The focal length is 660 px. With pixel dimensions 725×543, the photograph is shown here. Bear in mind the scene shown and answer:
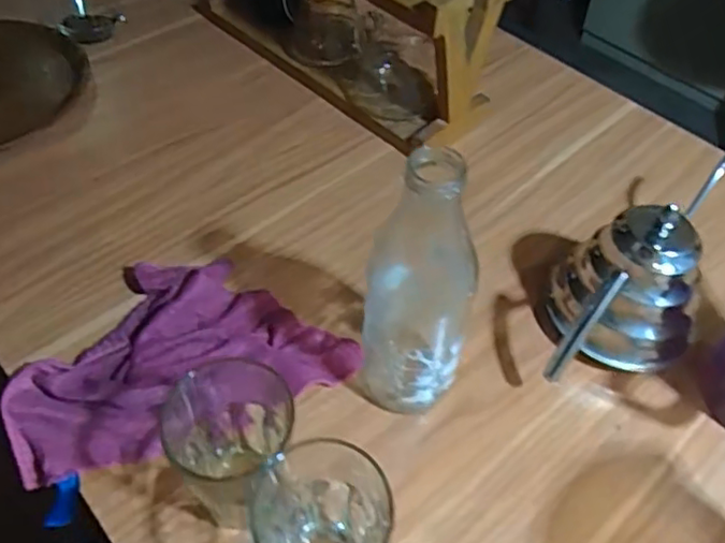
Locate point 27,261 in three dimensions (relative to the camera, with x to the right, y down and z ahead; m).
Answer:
(-0.341, -0.012, 0.686)

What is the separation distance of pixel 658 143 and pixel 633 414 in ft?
1.328

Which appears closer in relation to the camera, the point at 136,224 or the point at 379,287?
the point at 379,287

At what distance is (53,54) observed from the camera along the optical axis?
91.6 cm

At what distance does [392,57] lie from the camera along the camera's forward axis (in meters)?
0.850

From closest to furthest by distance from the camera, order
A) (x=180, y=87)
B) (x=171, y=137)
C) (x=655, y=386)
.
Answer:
(x=655, y=386) < (x=171, y=137) < (x=180, y=87)

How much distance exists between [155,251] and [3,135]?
253 mm

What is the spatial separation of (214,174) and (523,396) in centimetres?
42.9

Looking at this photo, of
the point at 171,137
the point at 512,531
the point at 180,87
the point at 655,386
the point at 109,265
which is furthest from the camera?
the point at 180,87

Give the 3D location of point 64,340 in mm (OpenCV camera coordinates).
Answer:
(-275, 62, 628)

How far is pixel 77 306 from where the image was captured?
652mm

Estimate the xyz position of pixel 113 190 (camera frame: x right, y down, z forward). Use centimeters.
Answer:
(-28.9, -9.6, 77.2)

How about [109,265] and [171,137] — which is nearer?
[109,265]

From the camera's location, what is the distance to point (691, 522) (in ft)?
1.793

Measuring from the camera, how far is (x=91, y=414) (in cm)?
57.6

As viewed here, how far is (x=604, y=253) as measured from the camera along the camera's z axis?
0.597 metres

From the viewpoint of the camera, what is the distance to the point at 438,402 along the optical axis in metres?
0.603

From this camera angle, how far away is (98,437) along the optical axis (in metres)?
0.566

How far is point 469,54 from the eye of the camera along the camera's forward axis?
753 millimetres

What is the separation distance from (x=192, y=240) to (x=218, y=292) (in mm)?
86

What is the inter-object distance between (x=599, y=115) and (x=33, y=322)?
73.1 cm

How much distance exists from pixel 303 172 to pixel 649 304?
0.420 meters

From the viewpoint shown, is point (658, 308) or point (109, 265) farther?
point (109, 265)
